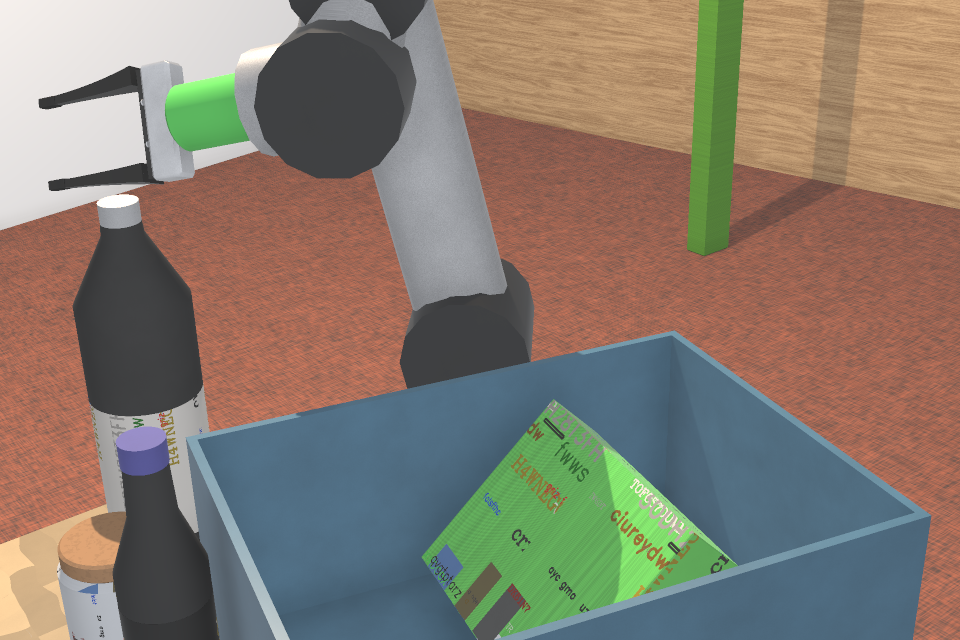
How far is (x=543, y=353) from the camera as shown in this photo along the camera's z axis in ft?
9.368

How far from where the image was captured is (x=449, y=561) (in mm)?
941

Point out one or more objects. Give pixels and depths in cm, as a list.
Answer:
- box [563, 534]: 87.3 cm

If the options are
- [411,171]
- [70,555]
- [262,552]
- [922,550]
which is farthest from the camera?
[411,171]

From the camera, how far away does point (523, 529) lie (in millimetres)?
904

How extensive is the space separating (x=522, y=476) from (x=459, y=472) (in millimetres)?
67

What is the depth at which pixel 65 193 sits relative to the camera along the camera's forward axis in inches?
150.35

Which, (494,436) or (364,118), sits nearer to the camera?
(364,118)

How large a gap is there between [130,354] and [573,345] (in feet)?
6.634

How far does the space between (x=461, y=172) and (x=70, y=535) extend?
1.341 feet

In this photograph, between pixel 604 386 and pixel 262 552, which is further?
pixel 604 386

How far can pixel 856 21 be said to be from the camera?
3.676 metres

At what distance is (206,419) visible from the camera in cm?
99.9

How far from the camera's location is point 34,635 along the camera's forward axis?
37.62 inches

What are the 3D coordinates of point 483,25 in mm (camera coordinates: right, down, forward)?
(13, -1084, 4608)

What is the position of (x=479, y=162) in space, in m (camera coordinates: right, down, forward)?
(-0.002, -0.525, 4.177)

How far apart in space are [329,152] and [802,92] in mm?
3196

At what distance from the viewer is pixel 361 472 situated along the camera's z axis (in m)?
0.946
